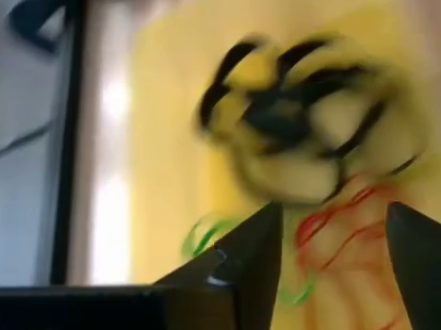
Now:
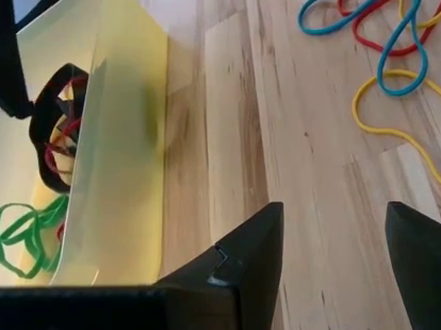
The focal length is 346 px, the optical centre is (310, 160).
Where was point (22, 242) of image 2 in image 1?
hidden
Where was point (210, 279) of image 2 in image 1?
on the gripper
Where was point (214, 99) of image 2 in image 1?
out of view
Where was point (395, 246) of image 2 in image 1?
on the gripper
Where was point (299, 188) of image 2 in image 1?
out of view
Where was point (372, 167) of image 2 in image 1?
out of view
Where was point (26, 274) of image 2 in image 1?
hidden
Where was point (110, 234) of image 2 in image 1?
out of view
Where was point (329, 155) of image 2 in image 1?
out of view
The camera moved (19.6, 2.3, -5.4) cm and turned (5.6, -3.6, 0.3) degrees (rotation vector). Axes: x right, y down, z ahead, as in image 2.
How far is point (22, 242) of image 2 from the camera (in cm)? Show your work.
Match in image 1: hidden, so can't triangulate
Depth by eye ≈ 28.0 cm
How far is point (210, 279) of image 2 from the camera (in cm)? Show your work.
Match in image 1: it moves with the camera, so can't triangulate
Depth by eye ≈ 6.1 cm
